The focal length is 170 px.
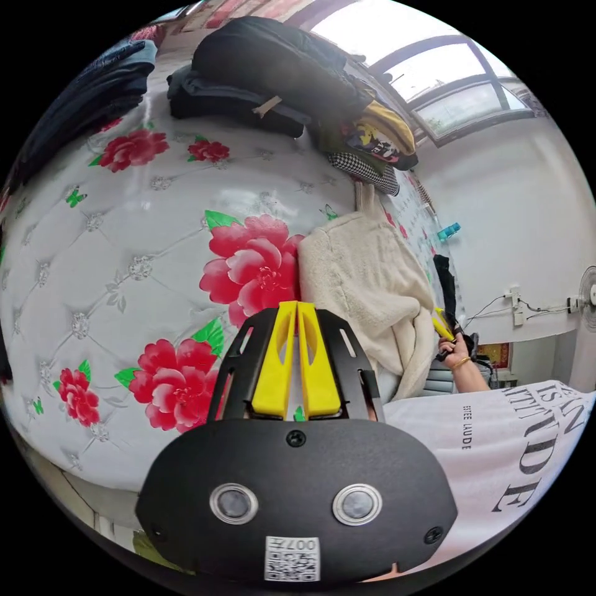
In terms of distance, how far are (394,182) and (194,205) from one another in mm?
899

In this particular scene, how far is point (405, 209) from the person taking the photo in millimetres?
956

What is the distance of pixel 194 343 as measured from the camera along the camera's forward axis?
0.242 metres

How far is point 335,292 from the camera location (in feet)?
1.292

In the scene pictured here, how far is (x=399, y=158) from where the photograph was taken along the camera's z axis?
503 mm

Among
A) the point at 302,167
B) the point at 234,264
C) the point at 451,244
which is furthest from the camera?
the point at 451,244

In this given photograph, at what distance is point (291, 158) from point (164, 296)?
1.686 feet

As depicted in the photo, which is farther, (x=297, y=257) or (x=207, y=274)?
(x=297, y=257)

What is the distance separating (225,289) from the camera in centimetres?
27.9

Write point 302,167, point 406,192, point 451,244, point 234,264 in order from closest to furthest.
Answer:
1. point 234,264
2. point 302,167
3. point 406,192
4. point 451,244

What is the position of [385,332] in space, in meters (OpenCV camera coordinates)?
(0.259, 0.090, 0.499)

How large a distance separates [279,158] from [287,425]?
0.583 metres

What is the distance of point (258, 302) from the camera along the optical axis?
0.306 meters

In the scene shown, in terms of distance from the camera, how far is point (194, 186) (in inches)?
10.58

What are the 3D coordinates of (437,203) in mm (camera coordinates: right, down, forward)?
(1678, -1220, 1548)

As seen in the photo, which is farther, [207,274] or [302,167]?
[302,167]

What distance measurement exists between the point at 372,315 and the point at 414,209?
1.290 meters

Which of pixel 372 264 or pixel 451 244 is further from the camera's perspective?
pixel 451 244

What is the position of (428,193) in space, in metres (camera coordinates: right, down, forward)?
(1.600, -1.375, 1.579)

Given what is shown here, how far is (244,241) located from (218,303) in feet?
0.420

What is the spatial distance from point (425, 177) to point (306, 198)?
7.577 feet

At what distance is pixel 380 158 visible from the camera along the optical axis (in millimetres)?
496

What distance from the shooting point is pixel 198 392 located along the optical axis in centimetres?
23.1
